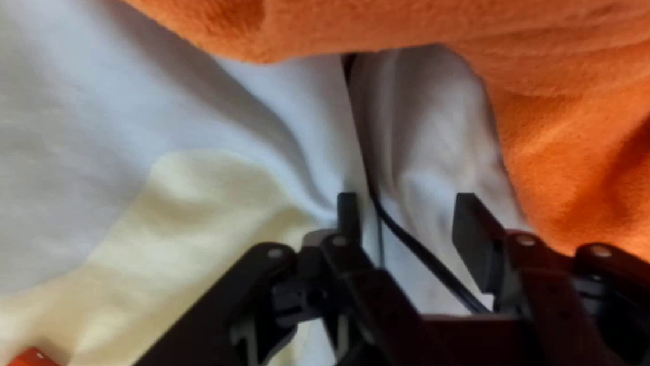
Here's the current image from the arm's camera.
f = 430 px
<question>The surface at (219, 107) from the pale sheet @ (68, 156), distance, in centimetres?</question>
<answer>Approx. 5.9 centimetres.</answer>
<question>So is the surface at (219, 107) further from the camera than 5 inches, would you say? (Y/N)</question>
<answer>Y.</answer>
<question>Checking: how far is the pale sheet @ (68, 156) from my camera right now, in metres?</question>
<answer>Approx. 0.160 metres.</answer>
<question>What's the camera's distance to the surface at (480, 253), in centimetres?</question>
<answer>Approx. 14.0 centimetres.</answer>
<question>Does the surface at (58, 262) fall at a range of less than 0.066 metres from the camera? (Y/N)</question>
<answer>N.</answer>
